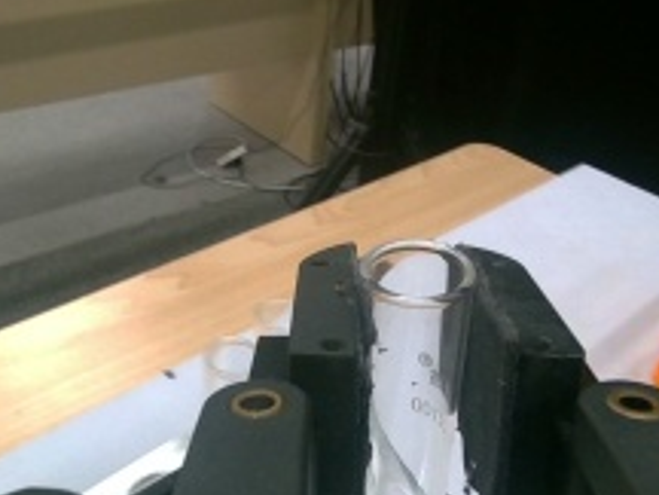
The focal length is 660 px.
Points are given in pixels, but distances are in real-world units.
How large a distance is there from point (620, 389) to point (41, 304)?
1.48 m

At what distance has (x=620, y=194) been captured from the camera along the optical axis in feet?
1.69

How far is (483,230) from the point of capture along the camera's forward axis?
45.6cm

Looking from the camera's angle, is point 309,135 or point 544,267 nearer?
point 544,267

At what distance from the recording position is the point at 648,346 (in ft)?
1.20

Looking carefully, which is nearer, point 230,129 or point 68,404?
point 68,404

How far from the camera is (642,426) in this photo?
0.220 ft

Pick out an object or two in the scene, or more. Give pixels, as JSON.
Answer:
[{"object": "clear glass test tube", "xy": [413, 386]}]

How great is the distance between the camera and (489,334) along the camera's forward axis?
0.09 m

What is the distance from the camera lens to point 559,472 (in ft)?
0.26

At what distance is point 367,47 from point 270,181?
1.490 feet

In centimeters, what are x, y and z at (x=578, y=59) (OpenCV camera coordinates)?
(45.2, -33.9, 121.9)

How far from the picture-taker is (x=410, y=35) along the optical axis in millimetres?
1384

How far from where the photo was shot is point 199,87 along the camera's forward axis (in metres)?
2.40

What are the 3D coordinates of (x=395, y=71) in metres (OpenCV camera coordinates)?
(0.139, -0.367, 1.420)

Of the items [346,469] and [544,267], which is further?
[544,267]

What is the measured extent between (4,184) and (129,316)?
160.3 cm

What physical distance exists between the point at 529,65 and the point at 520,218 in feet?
3.05
